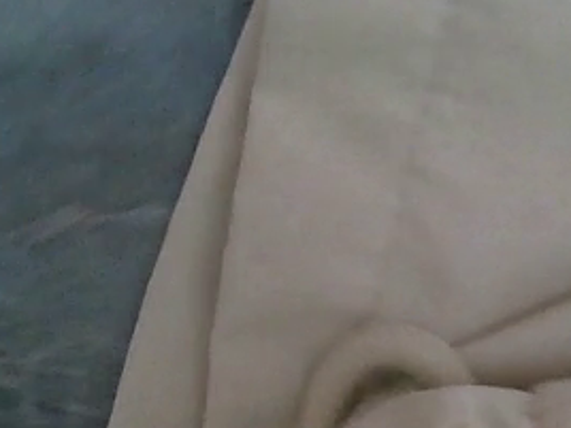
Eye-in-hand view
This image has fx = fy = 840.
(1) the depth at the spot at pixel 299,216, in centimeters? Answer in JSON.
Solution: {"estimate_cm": 10.2}
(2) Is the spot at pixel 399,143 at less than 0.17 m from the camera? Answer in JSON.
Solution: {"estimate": true}
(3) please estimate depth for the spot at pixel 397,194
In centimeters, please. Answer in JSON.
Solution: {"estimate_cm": 10.4}
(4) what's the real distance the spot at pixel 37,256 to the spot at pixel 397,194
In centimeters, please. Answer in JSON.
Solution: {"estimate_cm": 4.3}
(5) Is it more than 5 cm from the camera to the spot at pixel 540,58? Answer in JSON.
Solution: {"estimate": true}
